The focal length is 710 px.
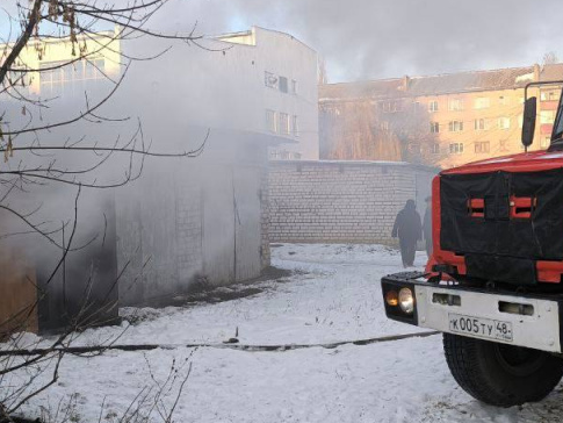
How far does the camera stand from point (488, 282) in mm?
3825

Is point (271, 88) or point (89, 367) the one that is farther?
point (271, 88)

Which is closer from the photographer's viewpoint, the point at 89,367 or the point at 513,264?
the point at 513,264

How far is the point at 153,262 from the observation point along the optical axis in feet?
37.2

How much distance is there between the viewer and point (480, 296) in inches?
142

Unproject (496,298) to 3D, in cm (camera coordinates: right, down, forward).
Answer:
(108, 44, 351)

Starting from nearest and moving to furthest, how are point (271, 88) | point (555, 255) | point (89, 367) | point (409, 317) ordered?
point (555, 255) < point (409, 317) < point (89, 367) < point (271, 88)

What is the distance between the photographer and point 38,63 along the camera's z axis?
4.68 m

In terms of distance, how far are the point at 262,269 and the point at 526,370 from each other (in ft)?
33.4

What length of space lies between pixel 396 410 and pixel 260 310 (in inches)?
203

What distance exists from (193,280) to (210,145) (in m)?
2.34

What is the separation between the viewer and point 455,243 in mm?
3918

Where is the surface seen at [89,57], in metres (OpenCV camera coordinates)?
(-0.92, -0.75, 3.50)

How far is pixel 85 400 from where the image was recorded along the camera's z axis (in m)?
4.64

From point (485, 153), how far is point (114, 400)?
47.2m

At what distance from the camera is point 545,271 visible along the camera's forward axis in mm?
3382

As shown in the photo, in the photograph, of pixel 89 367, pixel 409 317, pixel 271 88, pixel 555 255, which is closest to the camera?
pixel 555 255

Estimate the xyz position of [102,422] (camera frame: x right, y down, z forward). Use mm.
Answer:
(-1058, 1256, 4301)

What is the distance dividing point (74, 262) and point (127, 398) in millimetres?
4630

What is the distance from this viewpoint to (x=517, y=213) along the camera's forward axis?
350 centimetres

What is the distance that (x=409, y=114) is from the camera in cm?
5015

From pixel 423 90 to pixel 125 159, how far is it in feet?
149
